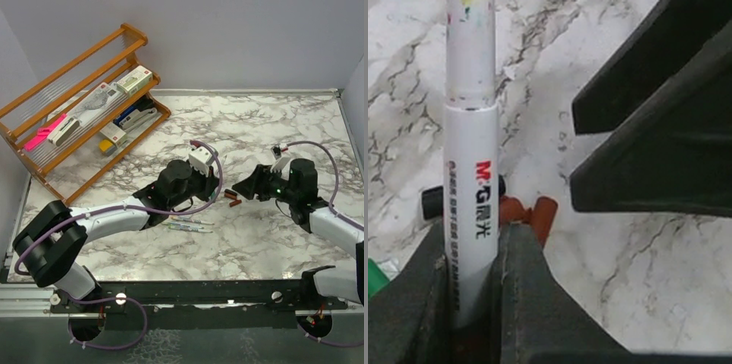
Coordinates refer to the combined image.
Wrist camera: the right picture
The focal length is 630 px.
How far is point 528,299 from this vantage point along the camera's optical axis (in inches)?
3.84

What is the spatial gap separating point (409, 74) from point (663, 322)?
176mm

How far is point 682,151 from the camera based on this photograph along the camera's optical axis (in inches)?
7.05

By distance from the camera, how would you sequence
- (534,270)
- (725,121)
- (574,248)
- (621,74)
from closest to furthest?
(534,270) < (725,121) < (621,74) < (574,248)

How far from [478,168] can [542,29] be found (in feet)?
0.829

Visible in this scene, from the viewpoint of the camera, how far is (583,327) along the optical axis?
0.289ft

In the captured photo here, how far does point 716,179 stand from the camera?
0.183 m

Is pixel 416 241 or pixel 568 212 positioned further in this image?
pixel 568 212

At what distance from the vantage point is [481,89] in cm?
10.6

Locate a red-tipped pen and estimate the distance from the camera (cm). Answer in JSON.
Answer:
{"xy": [474, 66], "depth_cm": 10.5}

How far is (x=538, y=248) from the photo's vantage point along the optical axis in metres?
0.126

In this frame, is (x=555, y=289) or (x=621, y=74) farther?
(x=621, y=74)

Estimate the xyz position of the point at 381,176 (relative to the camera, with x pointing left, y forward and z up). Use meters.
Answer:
(0.080, 0.293, 0.003)

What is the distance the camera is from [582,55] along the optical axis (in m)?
0.350

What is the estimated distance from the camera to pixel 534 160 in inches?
12.54

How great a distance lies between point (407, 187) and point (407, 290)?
200 mm

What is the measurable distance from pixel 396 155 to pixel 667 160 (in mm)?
160

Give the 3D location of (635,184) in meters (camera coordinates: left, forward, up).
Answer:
(-0.024, 0.185, -0.001)
